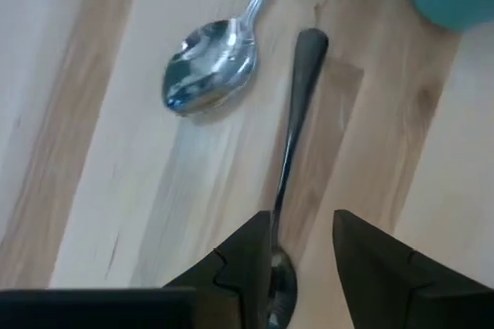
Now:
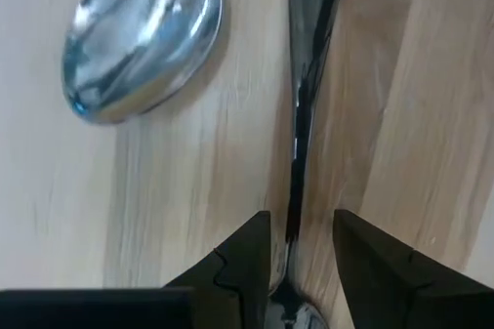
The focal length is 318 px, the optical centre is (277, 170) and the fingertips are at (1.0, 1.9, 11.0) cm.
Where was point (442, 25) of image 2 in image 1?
[381, 87]
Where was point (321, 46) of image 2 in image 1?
[310, 90]
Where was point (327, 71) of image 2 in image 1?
[312, 106]
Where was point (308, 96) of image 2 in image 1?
[300, 120]
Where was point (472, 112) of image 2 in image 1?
[396, 141]
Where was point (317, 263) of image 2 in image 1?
[293, 228]
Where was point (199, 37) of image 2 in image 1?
[243, 73]
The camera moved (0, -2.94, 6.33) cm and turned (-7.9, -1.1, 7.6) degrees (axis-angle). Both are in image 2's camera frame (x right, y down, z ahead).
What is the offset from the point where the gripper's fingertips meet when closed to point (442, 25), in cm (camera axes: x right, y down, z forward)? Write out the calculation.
Same point in image 1: (381, 87)
Lens distortion: small
With the camera's turn undone = (381, 87) rotated by (7.9, 1.1, -7.6) degrees = (378, 23)
Parallax in x = 378 − 442 = -64 px
Pixels from centre = 378 − 277 = 101 px
Depth = (focal length × move right − pixels from centre × move ahead) ÷ parallax = (318 × 0 − 101 × 6.33) ÷ (-64) = (0 − 639.33) ÷ (-64) = -639.33 ÷ (-64) = 10.0 cm
Right of the camera = (x − centre x) × depth ÷ focal length = (442 − 277) × 10.0 ÷ 318 = 5.2 cm
Down from the camera = (y − centre y) × depth ÷ focal length = (25 − 170) × 10.0 ÷ 318 = -4.6 cm
From the fingertips = (right, down, depth) − fingertips = (5.2, -4.6, 10.0) − (1.0, 1.9, 11.0) = (4.2, -6.5, -1.0) cm
Is that point where the fingertips would close? no
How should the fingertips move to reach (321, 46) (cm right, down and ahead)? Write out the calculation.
Same point in image 1: (310, 90)
Lens distortion: small, but the parallax is too slight for a reliable depth
Depth ≈ 10.0 cm
Right of the camera = (x − centre x) × depth ÷ focal length = (321 − 277) × 10.0 ÷ 318 = 1.4 cm
Down from the camera = (y − centre y) × depth ÷ focal length = (46 − 170) × 10.0 ÷ 318 = -3.9 cm
From the fingertips = (right, down, depth) − fingertips = (1.4, -3.9, 10.0) − (1.0, 1.9, 11.0) = (0.4, -5.8, -1.0) cm
Is that point where the fingertips would close? no
